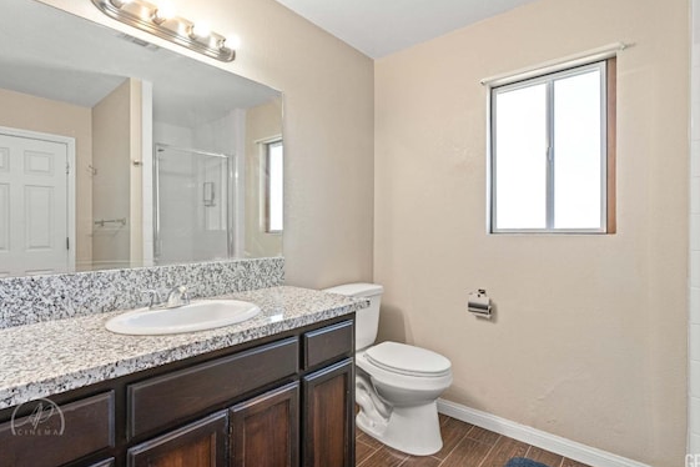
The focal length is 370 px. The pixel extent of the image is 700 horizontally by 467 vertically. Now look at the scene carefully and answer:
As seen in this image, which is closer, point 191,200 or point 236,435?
point 236,435

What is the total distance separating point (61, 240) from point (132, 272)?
26 cm

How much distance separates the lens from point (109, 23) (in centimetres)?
136

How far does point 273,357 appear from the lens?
1.26 meters

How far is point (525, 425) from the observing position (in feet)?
6.91

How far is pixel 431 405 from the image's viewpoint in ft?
6.53

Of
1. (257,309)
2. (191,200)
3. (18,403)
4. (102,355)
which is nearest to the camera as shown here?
(18,403)

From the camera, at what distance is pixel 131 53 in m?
1.45

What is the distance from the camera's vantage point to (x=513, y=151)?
2.22 m

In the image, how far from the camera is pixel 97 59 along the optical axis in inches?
53.2

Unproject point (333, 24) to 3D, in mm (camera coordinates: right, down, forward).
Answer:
(-103, -1282, 2211)

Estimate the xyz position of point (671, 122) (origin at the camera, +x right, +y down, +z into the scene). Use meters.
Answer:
(1.43, -0.49, 1.69)

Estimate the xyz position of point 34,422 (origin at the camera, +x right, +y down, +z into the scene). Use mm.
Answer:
(-672, 402, 761)

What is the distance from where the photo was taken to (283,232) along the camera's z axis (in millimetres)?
2070

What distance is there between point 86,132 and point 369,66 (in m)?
1.94

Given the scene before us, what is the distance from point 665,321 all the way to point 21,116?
2.70 metres

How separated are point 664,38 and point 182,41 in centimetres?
216

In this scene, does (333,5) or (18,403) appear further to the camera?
(333,5)

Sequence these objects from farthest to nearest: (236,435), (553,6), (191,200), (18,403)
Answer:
1. (553,6)
2. (191,200)
3. (236,435)
4. (18,403)

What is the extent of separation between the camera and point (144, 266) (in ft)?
4.83

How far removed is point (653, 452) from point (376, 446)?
128cm

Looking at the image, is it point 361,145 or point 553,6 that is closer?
point 553,6

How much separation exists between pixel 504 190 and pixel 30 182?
2.28m
